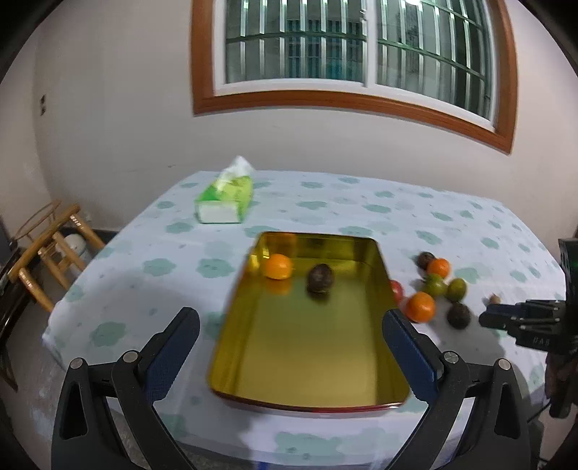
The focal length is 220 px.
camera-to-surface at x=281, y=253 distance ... 34.5 cm.
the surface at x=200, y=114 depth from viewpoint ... 80.4 cm.
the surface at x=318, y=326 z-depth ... 25.2 cm.
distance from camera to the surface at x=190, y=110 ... 79.5 cm.
